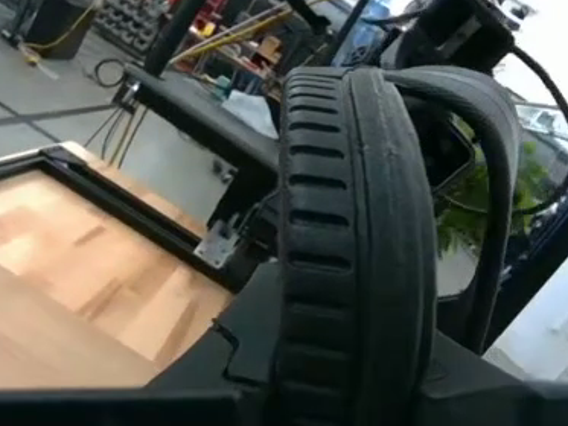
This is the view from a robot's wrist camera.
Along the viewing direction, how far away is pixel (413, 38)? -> The depth is 34cm.
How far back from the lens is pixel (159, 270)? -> Close to 71cm.
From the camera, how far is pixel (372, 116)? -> Approximately 8cm.
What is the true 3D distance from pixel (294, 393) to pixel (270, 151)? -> About 111cm apart.
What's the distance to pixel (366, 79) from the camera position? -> 9cm or so.
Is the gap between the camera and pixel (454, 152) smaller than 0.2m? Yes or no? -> No
